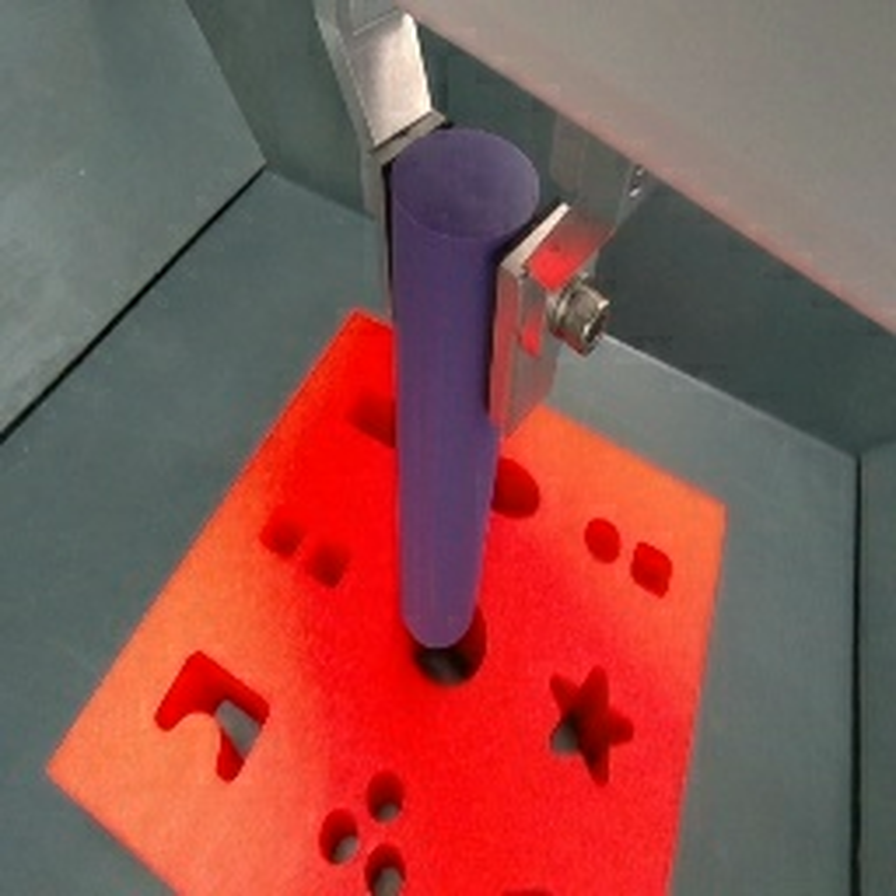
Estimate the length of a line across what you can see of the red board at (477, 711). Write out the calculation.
Actual size ≈ 22.9 cm
Edges: (189, 554), (677, 820)
Apparent size = √((677 - 189)² + (820 - 554)²) = 556 px
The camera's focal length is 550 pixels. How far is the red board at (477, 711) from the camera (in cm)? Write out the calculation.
Distance from the camera = focal length · actual size / apparent size = 550 · 22.9 / 556 = 22.7 cm
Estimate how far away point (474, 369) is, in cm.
13.0
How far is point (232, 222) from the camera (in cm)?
44.7
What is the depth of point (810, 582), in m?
0.326
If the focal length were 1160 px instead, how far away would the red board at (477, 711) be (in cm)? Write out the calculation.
Distance from the camera = focal length · actual size / apparent size = 1160 · 22.9 / 556 = 47.8 cm
